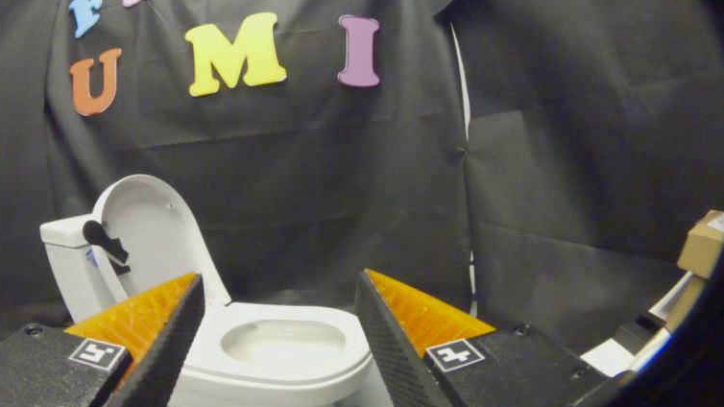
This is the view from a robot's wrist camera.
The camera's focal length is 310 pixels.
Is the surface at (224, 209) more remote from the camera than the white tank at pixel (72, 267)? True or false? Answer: true
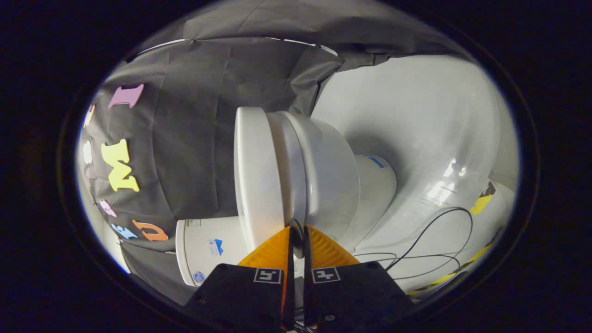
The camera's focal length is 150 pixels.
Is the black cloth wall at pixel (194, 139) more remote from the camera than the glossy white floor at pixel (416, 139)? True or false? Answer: true
